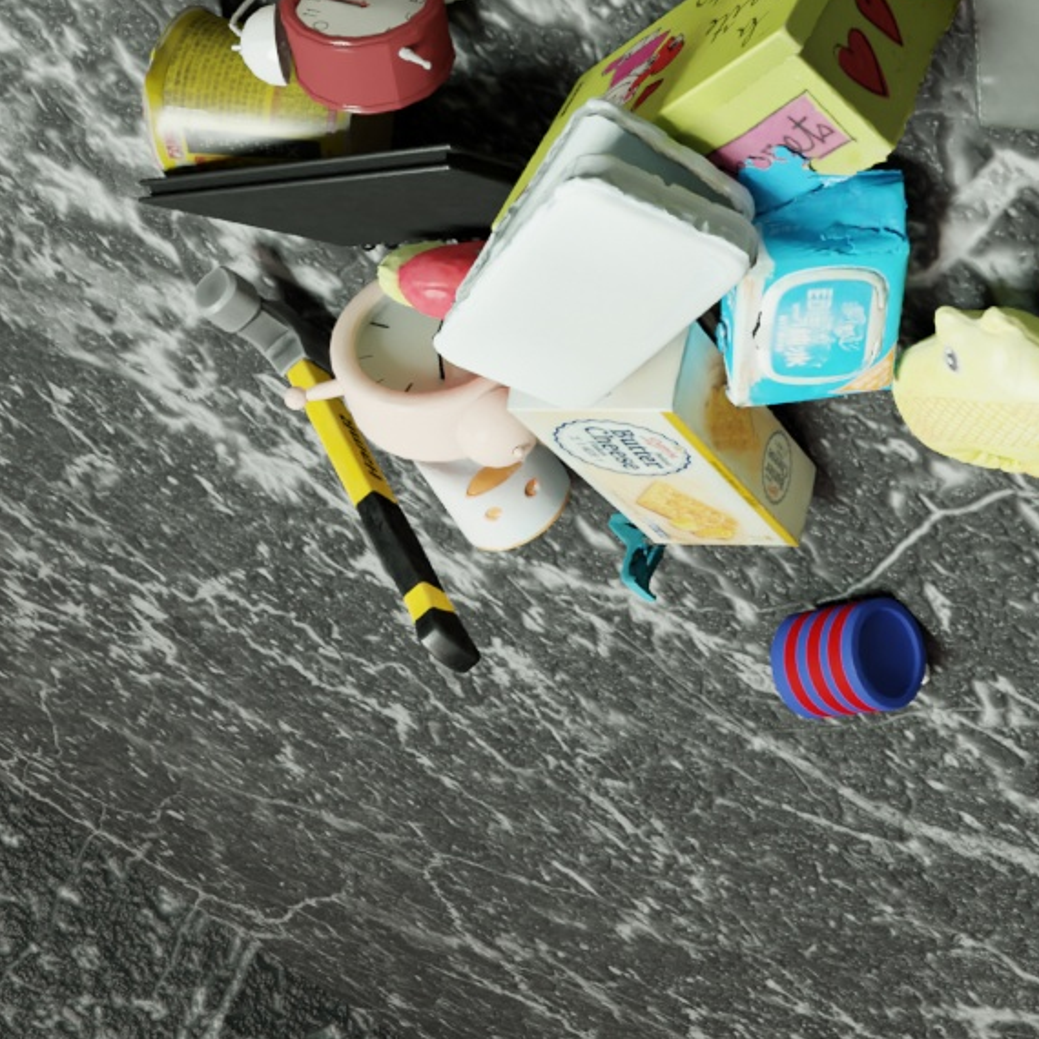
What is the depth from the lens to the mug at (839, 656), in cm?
114.8
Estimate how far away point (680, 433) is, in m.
0.95
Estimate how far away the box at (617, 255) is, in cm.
77.5
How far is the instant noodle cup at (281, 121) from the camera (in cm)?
93.4
